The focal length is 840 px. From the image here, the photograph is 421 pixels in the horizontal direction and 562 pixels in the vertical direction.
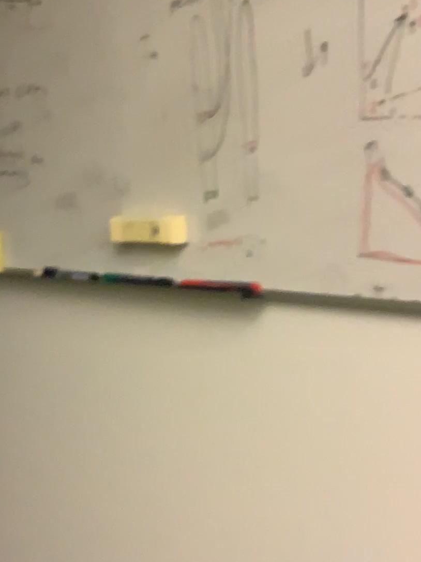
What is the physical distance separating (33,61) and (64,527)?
0.87m

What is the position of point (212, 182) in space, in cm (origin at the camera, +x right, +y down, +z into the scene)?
(0, -14, 123)

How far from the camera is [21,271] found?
1.56 metres

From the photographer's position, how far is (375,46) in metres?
1.03

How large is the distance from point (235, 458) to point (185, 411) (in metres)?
0.12

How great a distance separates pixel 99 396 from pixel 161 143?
1.56 feet

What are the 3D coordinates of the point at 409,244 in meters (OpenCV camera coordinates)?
(0.24, -0.04, 1.04)

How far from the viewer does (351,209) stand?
1086 mm

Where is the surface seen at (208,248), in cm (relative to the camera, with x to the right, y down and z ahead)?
(0, -5, 124)

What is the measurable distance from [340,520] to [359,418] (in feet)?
0.51

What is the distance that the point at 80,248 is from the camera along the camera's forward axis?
1.44m

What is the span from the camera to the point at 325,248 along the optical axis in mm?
1122

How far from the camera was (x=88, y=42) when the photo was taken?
53.3 inches

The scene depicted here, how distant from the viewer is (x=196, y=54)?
1.21m

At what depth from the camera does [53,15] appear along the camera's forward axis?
1399mm

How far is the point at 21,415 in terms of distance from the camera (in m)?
1.65
